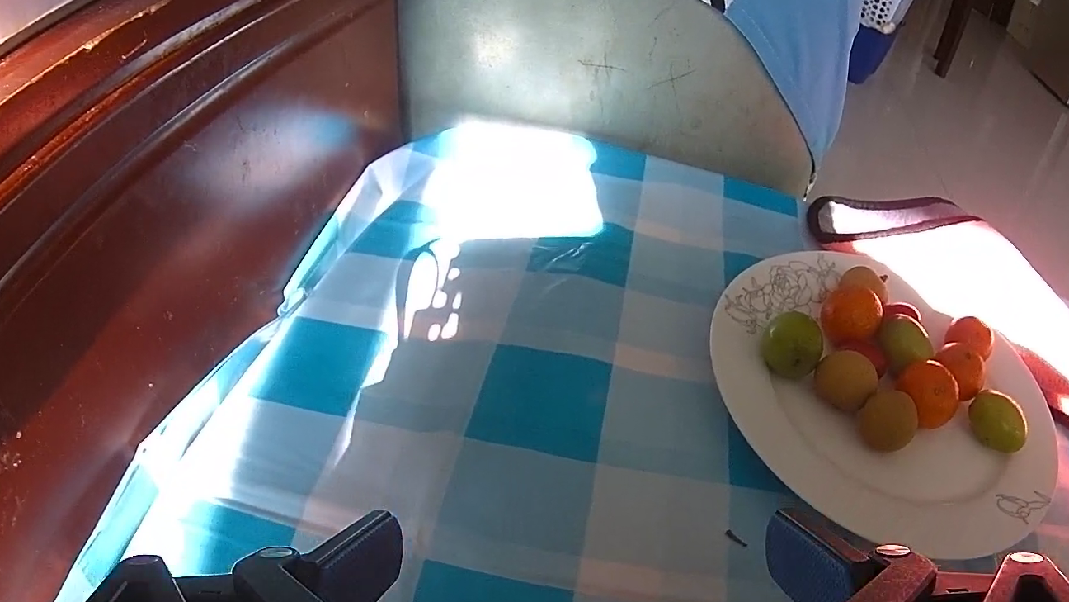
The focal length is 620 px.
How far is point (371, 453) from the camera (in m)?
0.243
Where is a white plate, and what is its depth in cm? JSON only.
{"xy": [944, 497], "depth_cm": 24.5}
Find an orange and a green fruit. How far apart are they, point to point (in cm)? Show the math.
Orange: pixel (925, 381), depth ≈ 26.1 cm
Green fruit: pixel (793, 340), depth ≈ 27.4 cm
Gap across the image ≈ 6.8 cm
Depth gap = 27.4 − 26.1 = 1.3 cm
Straight-line distance = √(gap across the image² + depth gap²) = √(6.8² + 1.3²) = 6.9 cm
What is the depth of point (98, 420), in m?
0.181
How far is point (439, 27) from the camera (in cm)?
37.6
